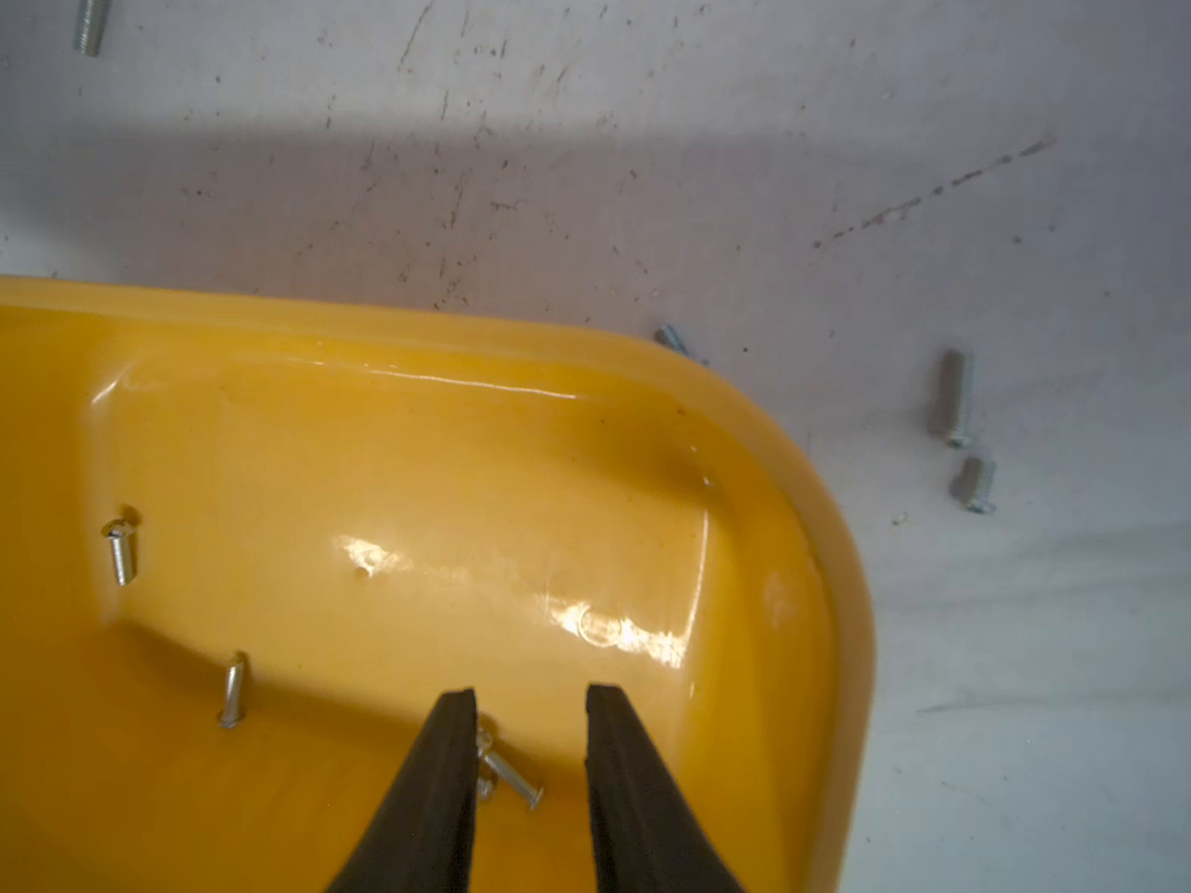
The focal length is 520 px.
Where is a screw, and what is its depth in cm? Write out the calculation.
Location: (119, 532)
Endpoints: (115, 520), (133, 579)
Span in pixels = sqrt((133 - 115)^2 + (579 - 520)^2) = 62 px
Physical span: about 2.3 cm
Distance = focal length * physical span / span in pixels = 520 * 2.3 / 62 = 19.3 cm
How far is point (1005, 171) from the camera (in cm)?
12.5
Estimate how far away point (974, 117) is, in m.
0.124
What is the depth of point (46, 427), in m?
0.174
